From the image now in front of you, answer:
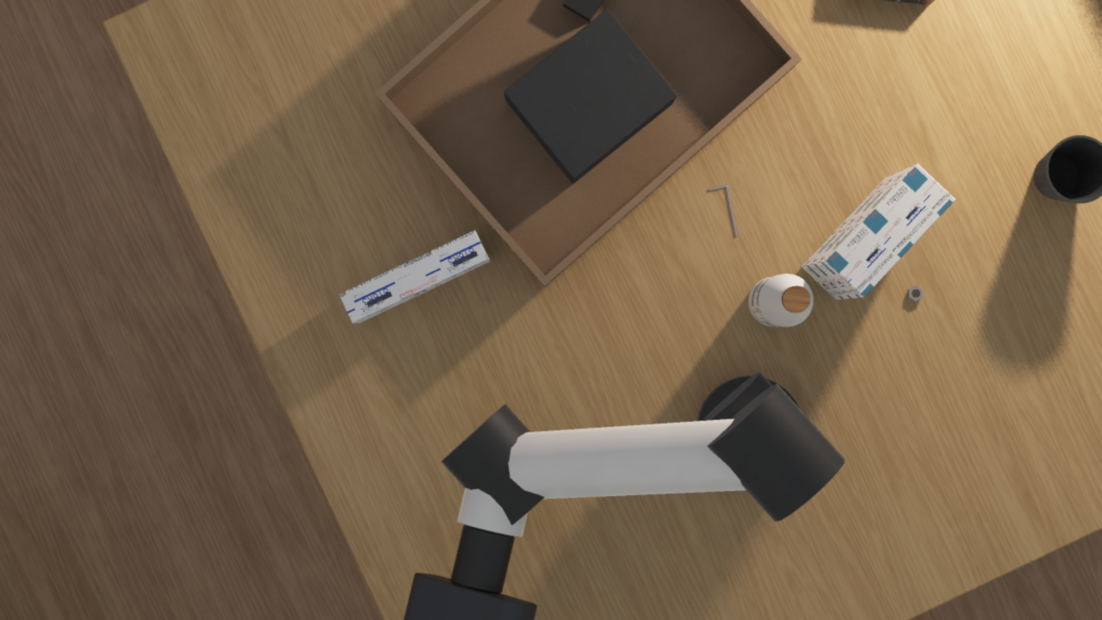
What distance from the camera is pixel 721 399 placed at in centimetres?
239.2

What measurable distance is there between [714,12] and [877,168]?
0.27 metres

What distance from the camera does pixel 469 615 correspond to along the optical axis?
2.20 metres

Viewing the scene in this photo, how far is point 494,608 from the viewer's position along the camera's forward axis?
2.18 meters

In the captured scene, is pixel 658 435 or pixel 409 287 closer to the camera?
pixel 658 435

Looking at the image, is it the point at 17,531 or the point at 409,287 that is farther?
the point at 17,531

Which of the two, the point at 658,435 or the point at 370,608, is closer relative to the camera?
the point at 658,435

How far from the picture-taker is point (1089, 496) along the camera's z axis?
2426mm

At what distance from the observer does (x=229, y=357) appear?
3.14m

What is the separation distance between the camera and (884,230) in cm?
221.0

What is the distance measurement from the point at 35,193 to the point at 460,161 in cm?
99.6

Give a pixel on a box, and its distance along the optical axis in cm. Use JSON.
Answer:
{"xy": [414, 277], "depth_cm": 234.1}

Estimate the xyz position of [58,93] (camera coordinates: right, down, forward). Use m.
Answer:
(-0.767, -0.337, 3.143)

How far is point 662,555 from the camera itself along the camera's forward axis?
2425mm

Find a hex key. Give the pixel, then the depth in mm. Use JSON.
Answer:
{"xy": [730, 205], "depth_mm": 2426}

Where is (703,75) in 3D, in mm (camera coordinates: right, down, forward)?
(184, -282, 2427)

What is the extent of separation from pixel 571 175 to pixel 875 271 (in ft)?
1.22

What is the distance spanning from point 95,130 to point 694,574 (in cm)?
128.3

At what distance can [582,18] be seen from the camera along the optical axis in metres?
2.43
